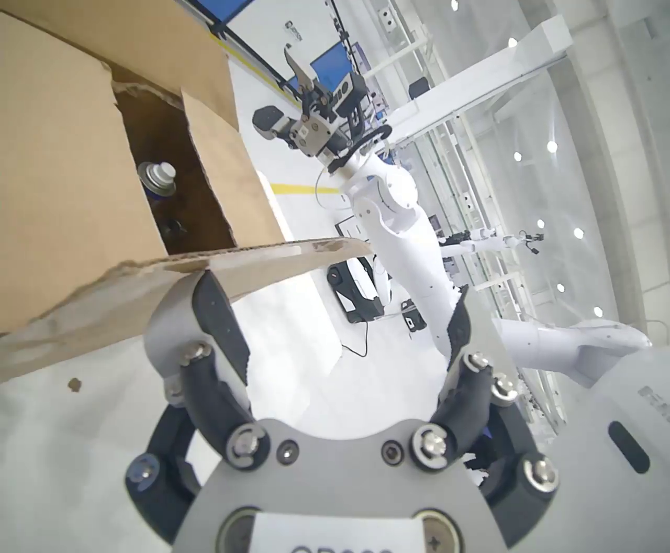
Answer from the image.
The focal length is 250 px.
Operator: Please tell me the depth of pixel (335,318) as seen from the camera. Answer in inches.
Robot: 87.2
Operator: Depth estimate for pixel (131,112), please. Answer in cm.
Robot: 26.0
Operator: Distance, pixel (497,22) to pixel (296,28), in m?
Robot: 4.518
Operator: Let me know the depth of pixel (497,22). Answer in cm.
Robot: 432.1
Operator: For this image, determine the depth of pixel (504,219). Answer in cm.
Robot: 613.5
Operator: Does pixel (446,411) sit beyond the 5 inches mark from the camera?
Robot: No
